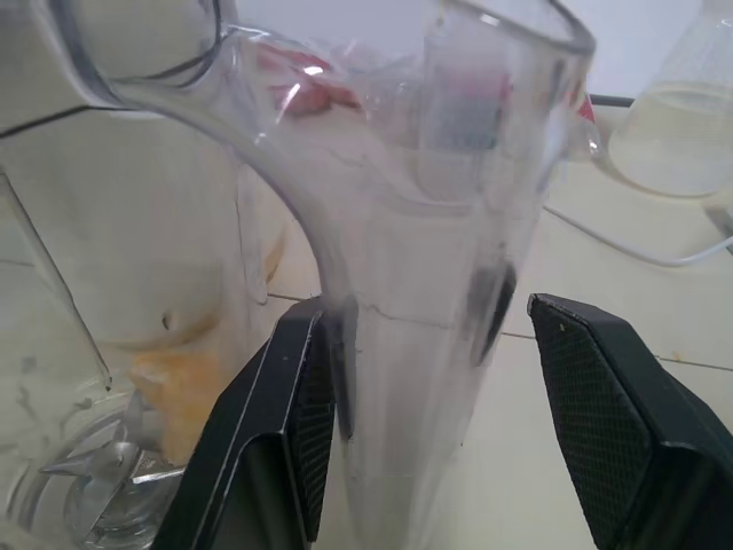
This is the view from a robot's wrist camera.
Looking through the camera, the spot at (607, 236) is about 29.7 cm away.
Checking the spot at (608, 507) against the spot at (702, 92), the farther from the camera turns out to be the spot at (702, 92).
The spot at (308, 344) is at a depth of 7.2 cm.
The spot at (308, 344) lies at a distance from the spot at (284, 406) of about 1.3 cm.
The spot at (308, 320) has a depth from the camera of 7.8 cm.
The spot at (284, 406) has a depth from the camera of 6.2 cm.
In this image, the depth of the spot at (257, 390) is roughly 6.6 cm.
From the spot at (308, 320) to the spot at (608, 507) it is 5.5 cm.
